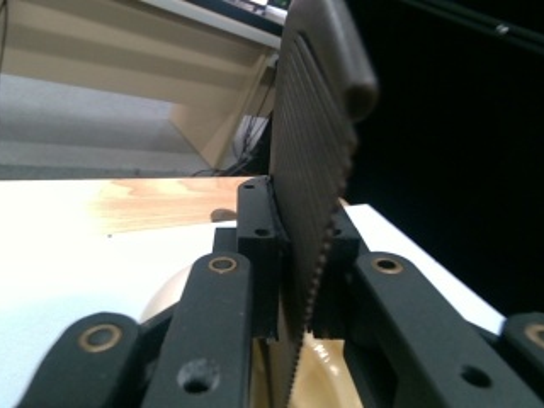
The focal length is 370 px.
Q1. In terms of distance to the camera, which is greater: the surface at <245, 313> or the surface at <128, 259>?
A1. surface at <128, 259>

Q2. I want to know how far the surface at <213, 113> is from the camera. Give it in millimeters. Number only.
A2. 1754

Q3. I need to know if the surface at <14, 29> is closer than 450 mm to the camera.
A3. nope

Q4. Judging by depth only, is the surface at <106, 65> nearer to the viewer than the surface at <526, 182>?
A4. nope

Q5. Need depth of the surface at <242, 41> from the camera. Give it in millimeters. Number only.
A5. 1583

Q6. How far off is the surface at <213, 113> from the surface at <14, 29> (millimeters)? Number only.
A6. 858

Q7. What's the as-the-crow-flies distance from the surface at <526, 182> to the surface at <128, 259> (millimeters)? Number only.
A7. 1056

